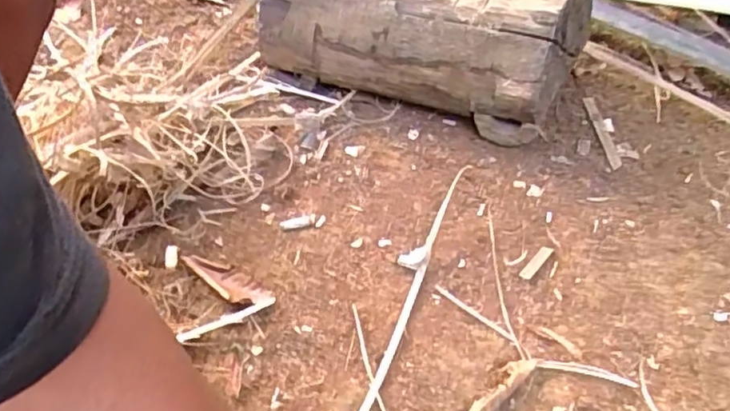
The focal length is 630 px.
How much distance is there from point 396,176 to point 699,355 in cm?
27.7

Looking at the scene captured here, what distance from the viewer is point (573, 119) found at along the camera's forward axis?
1.982 ft

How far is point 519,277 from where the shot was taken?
492mm

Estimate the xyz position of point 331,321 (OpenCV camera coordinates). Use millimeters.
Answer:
(-26, 91, 493)

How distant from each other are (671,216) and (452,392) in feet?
0.78

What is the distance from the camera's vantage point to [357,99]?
2.137 ft

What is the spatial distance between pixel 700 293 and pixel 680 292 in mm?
13

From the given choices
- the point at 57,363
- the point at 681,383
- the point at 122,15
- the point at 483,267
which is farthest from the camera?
the point at 122,15

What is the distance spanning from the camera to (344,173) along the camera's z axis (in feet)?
1.93

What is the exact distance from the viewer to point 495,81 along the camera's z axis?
1.759 ft

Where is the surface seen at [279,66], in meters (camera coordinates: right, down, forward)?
(-0.088, -0.142, 0.646)

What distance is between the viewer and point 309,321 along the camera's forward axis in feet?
1.62

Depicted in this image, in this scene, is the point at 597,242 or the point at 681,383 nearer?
the point at 681,383

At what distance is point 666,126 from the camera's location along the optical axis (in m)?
0.60

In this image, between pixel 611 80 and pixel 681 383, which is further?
pixel 611 80

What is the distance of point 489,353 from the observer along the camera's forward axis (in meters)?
0.46

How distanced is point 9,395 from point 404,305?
360mm

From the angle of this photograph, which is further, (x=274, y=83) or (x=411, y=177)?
(x=274, y=83)

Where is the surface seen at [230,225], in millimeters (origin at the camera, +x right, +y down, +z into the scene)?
(-122, 18, 572)

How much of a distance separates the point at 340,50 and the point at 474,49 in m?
0.13

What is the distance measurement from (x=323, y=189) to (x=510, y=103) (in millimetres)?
183

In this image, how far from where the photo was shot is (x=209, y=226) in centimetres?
57.0

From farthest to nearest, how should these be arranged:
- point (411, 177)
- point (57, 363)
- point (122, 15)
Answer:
1. point (122, 15)
2. point (411, 177)
3. point (57, 363)
